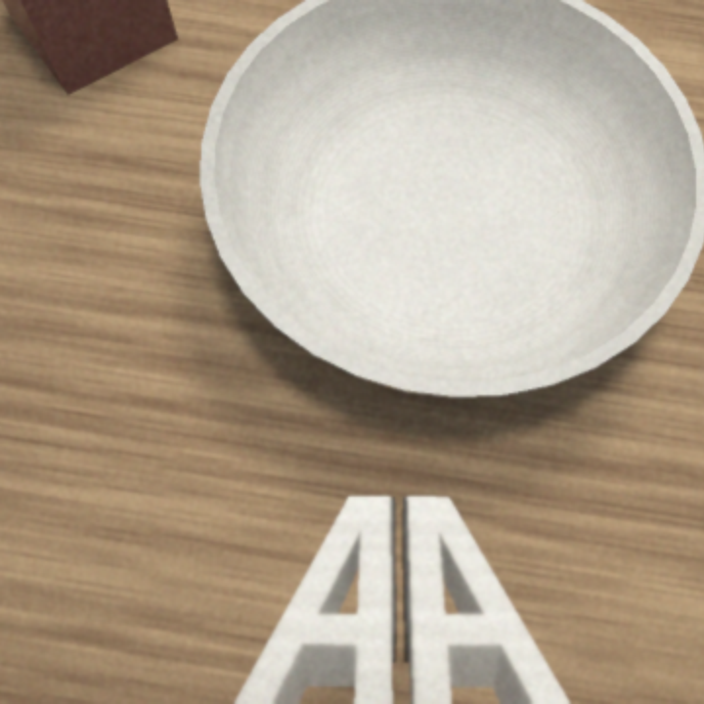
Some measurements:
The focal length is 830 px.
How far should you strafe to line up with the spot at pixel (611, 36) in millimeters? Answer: That's 52 millimeters right.
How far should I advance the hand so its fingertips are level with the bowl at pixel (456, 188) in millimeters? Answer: Roughly 121 millimeters ahead of the tips.
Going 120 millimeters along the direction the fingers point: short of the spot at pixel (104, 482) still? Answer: No.
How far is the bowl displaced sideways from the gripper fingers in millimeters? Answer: Something like 16 millimeters right.
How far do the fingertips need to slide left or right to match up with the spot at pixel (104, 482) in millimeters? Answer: Roughly 63 millimeters left for the spot at pixel (104, 482).
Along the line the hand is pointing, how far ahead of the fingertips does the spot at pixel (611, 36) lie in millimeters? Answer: 135 millimeters or so.
